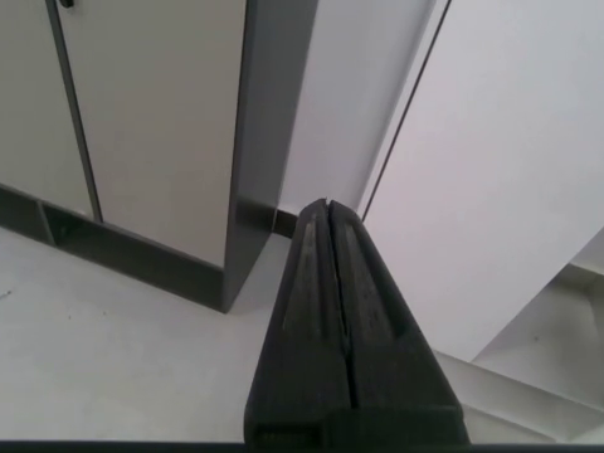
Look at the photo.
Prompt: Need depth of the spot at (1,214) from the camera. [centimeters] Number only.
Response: 90.9

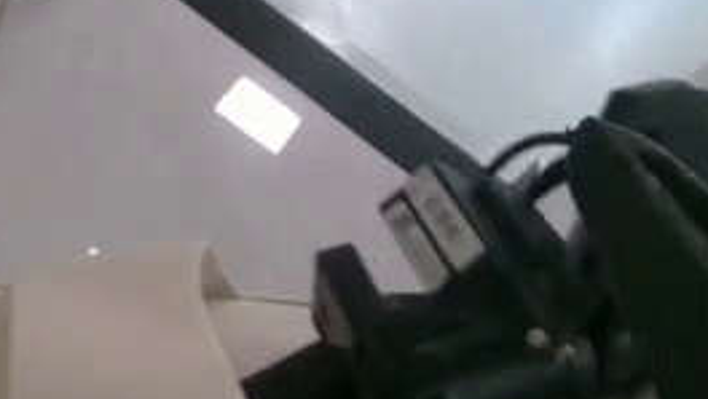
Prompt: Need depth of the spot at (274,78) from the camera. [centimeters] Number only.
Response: 178.9

